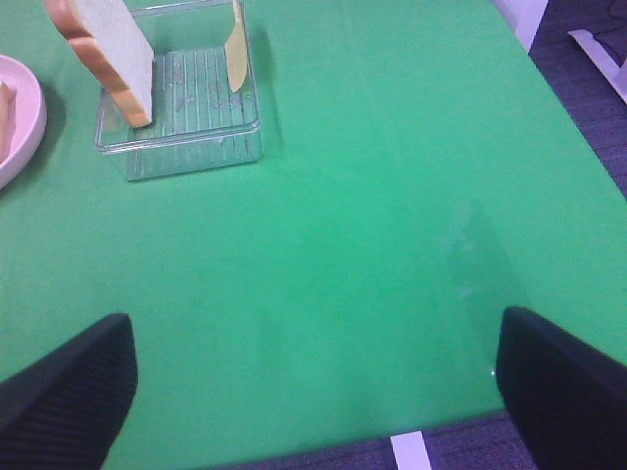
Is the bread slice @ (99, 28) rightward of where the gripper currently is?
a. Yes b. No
b.
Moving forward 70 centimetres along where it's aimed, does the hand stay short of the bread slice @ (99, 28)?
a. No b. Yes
a.
